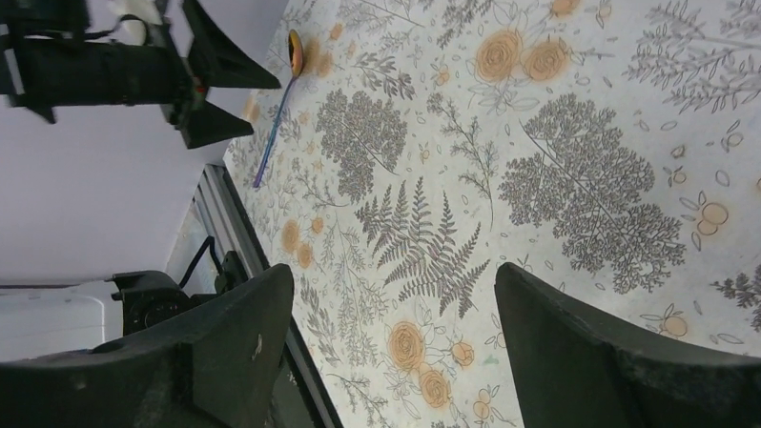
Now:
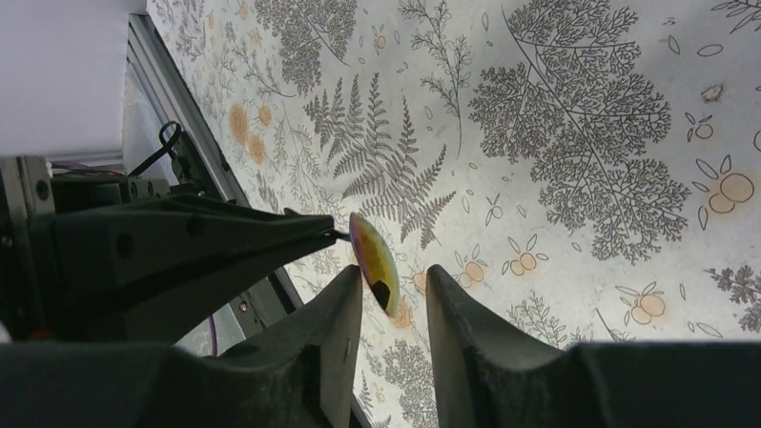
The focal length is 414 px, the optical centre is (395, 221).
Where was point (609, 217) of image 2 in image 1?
[623, 255]
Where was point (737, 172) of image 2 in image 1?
[711, 202]
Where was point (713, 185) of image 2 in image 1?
[697, 214]
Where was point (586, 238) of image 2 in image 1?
[606, 277]
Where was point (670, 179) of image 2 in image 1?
[664, 216]
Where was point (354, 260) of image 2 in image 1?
[392, 344]
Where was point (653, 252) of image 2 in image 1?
[665, 277]
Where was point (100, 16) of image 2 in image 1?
[183, 164]
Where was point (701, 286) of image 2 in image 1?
[711, 299]
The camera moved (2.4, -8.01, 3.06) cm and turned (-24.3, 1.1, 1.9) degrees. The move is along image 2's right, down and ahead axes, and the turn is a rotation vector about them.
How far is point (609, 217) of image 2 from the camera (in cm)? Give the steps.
Same point in image 1: (623, 255)
Lens distortion: small
Corrected for the turn = (623, 255) rotated by (24.3, -1.1, -1.9) degrees = (624, 66)
Shift in y = 66 − 217 = -151 px
Pixels from centre = 66 − 221 = -155 px
Depth = (focal length × move down − pixels from centre × move ahead) / shift = (414 × (-8.01) − (-155) × 3.06) / (-151) = (-3316.14 − (-474.3)) / (-151) = -2841.84 / (-151) = 18.8 cm
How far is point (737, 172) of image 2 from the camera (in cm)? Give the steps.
Same point in image 1: (711, 202)
Lens distortion: small
Corrected for the turn = (711, 202) rotated by (24.3, -1.1, -1.9) degrees = (733, 0)
Shift in y = 0 − 172 = -172 px
Pixels from centre = 0 − 221 = -221 px
Depth = (focal length × move down − pixels from centre × move ahead) / shift = (414 × (-8.01) − (-221) × 3.06) / (-172) = (-3316.14 − (-676.26)) / (-172) = -2639.88 / (-172) = 15.3 cm
